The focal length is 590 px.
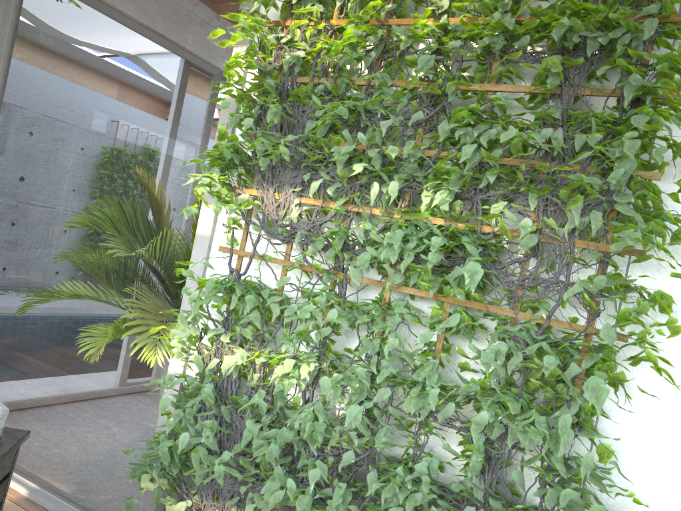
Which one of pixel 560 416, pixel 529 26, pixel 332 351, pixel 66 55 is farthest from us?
pixel 66 55

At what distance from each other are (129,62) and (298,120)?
1160 mm

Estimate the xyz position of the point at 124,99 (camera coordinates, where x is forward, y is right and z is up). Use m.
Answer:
(2.74, -1.01, 0.73)

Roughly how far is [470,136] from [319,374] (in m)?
0.91

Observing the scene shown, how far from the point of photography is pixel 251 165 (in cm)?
218

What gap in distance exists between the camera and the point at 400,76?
203cm

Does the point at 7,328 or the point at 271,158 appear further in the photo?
the point at 7,328

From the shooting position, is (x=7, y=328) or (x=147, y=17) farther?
(x=7, y=328)

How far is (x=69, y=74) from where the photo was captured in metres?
2.94

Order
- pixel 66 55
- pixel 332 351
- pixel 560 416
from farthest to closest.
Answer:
pixel 66 55 → pixel 332 351 → pixel 560 416

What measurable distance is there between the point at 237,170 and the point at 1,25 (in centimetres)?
203

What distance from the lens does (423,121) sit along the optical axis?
186cm

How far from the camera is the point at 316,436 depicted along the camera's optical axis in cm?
188

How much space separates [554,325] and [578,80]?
0.75 metres

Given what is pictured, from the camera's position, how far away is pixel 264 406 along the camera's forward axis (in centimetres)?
198

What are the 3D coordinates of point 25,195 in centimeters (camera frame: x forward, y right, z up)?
(302, -161, 30)

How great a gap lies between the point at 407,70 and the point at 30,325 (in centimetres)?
221

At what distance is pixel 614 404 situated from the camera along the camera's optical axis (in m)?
1.66

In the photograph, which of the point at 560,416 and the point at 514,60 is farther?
the point at 514,60

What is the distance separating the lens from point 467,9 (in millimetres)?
1842

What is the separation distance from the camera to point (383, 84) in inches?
72.9

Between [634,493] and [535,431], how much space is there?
306mm

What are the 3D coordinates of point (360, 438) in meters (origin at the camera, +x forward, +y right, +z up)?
(1.79, 0.06, -0.56)
